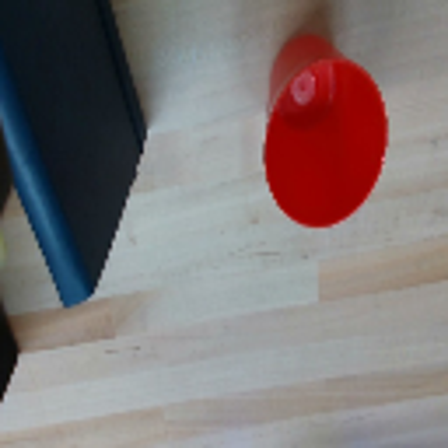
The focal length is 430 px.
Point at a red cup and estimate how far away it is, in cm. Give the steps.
Position in the image: (327, 134)
Edges: (267, 131), (386, 131)
Apparent span = 386 - 267 = 119 px
Real span ≈ 8.4 cm
Distance = focal length * real span / apparent span = 430 * 8.4 / 119 = 30.4 cm
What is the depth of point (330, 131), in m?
0.314
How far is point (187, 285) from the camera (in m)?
0.390
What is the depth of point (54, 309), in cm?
39.5
